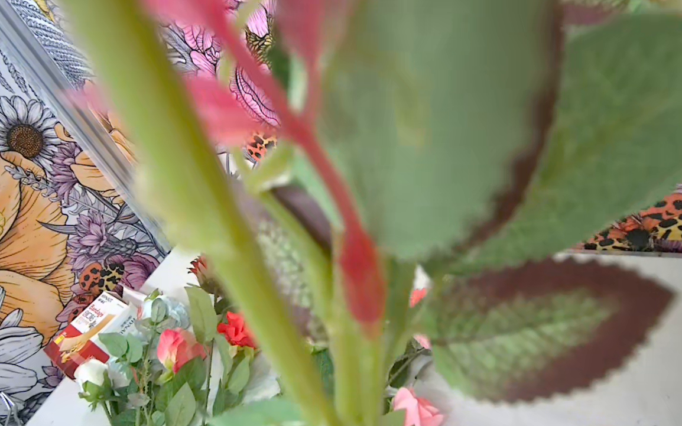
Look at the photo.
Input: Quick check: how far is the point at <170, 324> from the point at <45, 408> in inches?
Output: about 9.4 inches
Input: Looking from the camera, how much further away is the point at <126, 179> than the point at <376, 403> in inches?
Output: about 29.2 inches
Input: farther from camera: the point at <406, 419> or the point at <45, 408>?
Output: the point at <45, 408>
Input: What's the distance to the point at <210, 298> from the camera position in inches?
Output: about 23.4 inches
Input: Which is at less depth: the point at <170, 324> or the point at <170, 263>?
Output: the point at <170, 324>
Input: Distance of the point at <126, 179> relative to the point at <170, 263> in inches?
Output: about 7.2 inches
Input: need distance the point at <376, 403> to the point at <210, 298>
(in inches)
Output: about 22.1 inches
